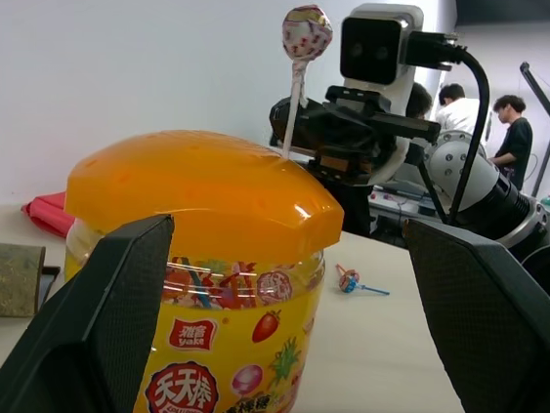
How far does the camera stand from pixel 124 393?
0.224ft

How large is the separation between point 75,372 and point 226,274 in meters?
0.089

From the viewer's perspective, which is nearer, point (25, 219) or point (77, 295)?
point (77, 295)

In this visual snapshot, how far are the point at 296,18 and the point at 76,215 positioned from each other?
0.132m

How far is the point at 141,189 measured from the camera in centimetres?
13.8

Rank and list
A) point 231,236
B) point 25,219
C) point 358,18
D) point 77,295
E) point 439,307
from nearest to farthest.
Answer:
point 77,295 < point 439,307 < point 231,236 < point 358,18 < point 25,219

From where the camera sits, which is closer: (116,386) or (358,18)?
(116,386)

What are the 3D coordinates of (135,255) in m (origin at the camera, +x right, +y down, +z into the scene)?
(-0.027, 0.009, 0.073)

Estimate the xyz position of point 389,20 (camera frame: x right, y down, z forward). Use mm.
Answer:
(68, -111, 230)

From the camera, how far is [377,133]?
0.229 metres

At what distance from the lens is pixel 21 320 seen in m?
0.340

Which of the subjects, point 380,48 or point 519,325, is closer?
point 519,325

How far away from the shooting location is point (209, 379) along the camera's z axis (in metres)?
0.155

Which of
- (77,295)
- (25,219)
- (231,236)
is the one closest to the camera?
(77,295)

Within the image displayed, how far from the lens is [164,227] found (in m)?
0.098

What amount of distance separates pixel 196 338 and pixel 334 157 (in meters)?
0.133

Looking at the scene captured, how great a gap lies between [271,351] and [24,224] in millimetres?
576

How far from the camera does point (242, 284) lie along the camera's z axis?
0.490 ft

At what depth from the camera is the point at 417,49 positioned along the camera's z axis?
0.235 meters

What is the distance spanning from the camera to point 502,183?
1.039 ft

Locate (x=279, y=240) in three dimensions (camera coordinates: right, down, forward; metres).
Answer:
(0.002, 0.013, 0.152)

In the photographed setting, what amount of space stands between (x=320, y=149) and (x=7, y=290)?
29.9cm

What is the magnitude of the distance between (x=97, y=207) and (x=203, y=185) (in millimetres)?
42
